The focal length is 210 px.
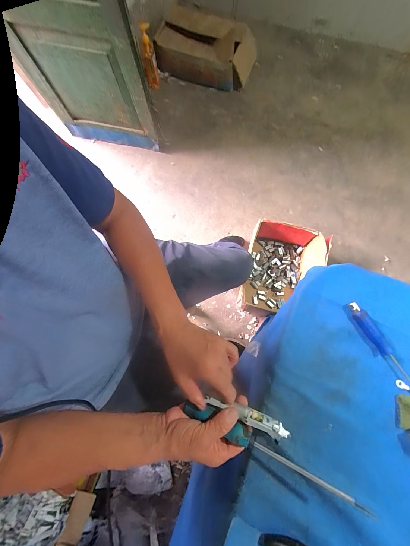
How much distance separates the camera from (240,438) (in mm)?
284

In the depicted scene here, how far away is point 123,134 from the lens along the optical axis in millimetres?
1140

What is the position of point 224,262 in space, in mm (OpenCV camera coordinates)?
(50, -28, 542)

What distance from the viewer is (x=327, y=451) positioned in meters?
0.306

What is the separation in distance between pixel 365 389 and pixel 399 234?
3.503ft

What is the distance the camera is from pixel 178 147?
133.9 cm

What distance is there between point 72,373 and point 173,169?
3.629ft

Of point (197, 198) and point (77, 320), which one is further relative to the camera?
point (197, 198)

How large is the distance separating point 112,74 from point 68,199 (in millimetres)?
940

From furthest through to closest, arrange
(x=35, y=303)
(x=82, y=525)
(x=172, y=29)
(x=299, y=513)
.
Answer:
1. (x=172, y=29)
2. (x=82, y=525)
3. (x=299, y=513)
4. (x=35, y=303)

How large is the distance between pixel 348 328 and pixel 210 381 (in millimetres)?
252

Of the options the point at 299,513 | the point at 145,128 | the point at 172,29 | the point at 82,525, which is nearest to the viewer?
the point at 299,513

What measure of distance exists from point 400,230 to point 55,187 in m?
1.399

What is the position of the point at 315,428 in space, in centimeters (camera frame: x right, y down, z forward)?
(16.6, 23.4, 31.3)

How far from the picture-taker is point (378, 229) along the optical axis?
1046mm

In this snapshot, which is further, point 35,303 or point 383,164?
point 383,164

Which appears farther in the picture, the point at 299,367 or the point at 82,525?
the point at 82,525

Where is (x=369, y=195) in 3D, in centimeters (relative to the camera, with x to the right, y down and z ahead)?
(85.6, -40.3, 108.7)

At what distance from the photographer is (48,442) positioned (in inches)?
10.93

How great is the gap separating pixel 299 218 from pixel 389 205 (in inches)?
18.21

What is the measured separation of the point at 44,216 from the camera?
9.39 inches

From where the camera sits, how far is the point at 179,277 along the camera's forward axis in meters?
0.467

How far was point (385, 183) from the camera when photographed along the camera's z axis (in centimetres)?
115.0
